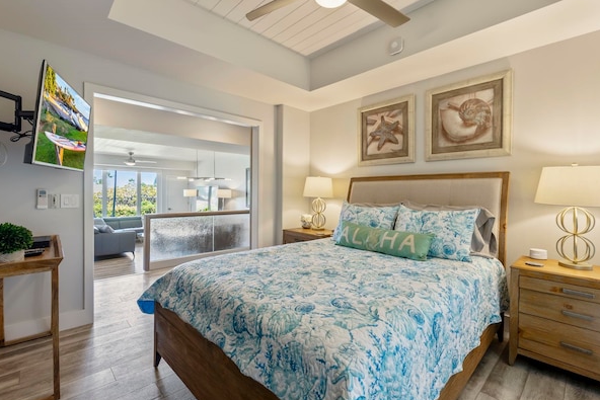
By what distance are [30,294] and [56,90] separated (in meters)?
1.74

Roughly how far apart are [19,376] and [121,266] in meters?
3.22

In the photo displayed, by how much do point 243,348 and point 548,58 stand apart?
3.16 m

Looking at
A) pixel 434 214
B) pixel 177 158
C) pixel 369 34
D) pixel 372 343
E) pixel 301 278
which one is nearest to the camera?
pixel 372 343

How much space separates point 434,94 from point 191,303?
299cm

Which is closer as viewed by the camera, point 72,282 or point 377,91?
point 72,282

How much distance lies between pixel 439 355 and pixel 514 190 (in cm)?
193

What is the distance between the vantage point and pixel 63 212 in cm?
259

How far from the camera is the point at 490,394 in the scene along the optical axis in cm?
176

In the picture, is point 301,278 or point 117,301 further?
point 117,301

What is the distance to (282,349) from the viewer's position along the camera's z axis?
1.07 metres

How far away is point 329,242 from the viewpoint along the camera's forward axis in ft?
9.30

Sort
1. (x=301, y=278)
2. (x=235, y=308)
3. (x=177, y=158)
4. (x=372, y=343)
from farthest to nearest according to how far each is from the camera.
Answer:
(x=177, y=158) > (x=301, y=278) > (x=235, y=308) > (x=372, y=343)

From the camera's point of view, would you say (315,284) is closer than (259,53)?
Yes

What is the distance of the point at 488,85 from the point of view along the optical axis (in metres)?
2.63

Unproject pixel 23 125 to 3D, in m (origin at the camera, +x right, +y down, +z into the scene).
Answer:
(-2.30, -0.62, 2.40)

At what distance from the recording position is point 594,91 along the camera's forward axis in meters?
2.15

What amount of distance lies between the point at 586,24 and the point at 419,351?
268 cm

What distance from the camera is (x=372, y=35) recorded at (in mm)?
2960

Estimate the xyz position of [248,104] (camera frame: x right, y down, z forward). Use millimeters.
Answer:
(-685, -1280, 3826)

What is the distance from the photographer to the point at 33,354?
221cm

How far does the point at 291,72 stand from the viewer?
11.1 ft

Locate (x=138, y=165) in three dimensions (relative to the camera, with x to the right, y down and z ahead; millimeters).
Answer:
(-5100, -1085, 9040)
